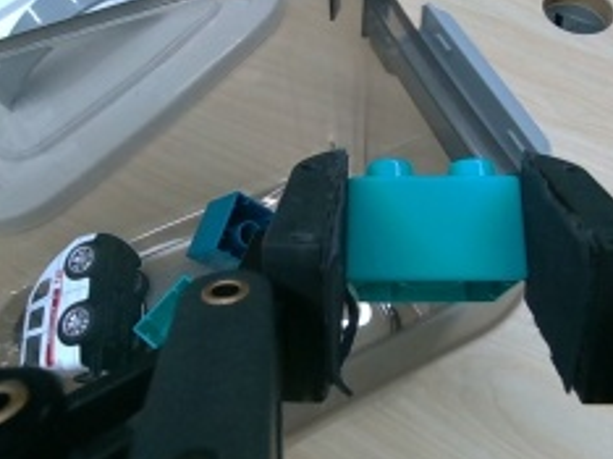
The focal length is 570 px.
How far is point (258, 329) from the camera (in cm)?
6.3
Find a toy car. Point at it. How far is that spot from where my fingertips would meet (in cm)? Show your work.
Where the fingertips would meet: at (429, 193), depth ≈ 11.2 cm
Toy car: at (85, 302), depth ≈ 23.5 cm
Ahead = object depth - fingertip depth = 23.5 - 11.2 = 12.3 cm
Right of the fingertips ≈ -13.3 cm
Down from the fingertips ≈ 5.3 cm
Distance = √(ahead² + right² + down²) = √(12.3² + (-13.3)² + 5.3²) = 18.9 cm
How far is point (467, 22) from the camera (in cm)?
39.3
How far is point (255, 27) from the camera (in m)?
0.241
